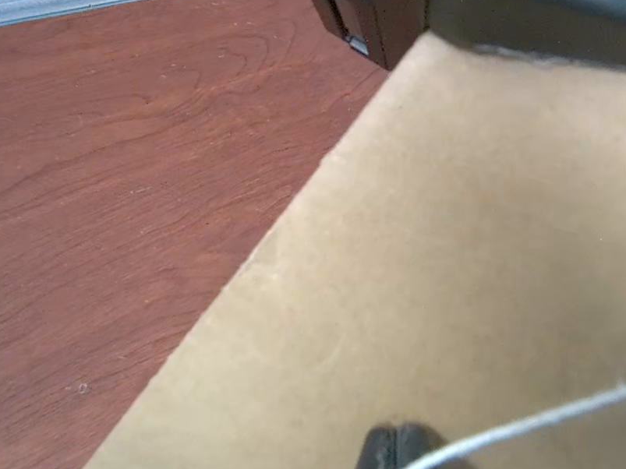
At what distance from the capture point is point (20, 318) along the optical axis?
0.351m

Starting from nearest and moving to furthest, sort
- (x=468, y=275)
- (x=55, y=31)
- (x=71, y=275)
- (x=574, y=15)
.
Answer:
(x=574, y=15), (x=468, y=275), (x=71, y=275), (x=55, y=31)

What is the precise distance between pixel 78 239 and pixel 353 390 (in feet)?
1.055

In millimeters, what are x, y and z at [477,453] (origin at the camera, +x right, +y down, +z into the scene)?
(29, 35, 94)

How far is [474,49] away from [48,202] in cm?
36.5

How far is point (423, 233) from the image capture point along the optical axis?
3.53 inches

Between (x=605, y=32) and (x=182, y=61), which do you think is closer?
(x=605, y=32)

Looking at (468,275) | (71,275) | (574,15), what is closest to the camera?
(574,15)

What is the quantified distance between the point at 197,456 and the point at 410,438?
40 mm

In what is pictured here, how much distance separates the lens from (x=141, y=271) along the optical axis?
14.65 inches

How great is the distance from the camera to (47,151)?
40.6cm

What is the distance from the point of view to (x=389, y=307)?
9.3cm

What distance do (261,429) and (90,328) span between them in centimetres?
27.8

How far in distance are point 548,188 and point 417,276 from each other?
2.6 centimetres

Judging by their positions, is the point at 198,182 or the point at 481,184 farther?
the point at 198,182

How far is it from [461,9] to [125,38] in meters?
0.448

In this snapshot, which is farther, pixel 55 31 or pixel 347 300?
pixel 55 31

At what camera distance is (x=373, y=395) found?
0.320 feet

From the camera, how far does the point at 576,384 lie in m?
0.086

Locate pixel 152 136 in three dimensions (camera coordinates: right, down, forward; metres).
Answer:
(-0.119, -0.072, 0.422)

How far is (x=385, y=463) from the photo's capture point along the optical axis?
8.7cm

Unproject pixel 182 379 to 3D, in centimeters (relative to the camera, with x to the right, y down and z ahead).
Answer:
(-2.2, 2.3, 10.4)

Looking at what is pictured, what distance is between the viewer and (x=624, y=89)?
3.11 inches
